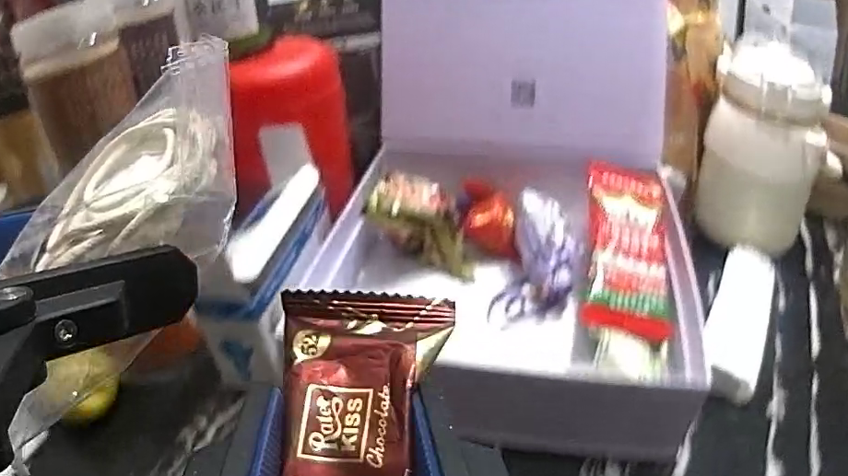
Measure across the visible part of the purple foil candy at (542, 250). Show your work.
Actual size ~ 8.0 cm
Edges: (527, 315), (555, 199)
Apparent size = sqrt((555 - 527)**2 + (315 - 199)**2) = 119 px
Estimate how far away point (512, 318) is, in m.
0.351
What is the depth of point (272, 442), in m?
0.103
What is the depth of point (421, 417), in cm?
10.8
